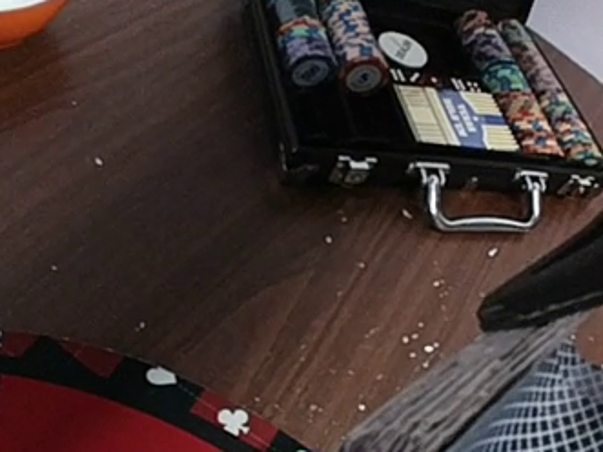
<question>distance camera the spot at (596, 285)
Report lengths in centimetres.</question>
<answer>Approximately 10.9 cm.</answer>
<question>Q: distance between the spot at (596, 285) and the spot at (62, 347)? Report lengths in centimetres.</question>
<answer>The distance is about 25.5 cm.</answer>
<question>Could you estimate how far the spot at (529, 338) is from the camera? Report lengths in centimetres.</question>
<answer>I'd estimate 11.8 cm.</answer>
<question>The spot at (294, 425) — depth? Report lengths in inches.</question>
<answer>Its depth is about 11.9 in.</answer>
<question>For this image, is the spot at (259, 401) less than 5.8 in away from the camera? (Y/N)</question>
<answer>N.</answer>
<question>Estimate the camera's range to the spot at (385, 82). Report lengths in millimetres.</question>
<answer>I'd say 454 mm.</answer>
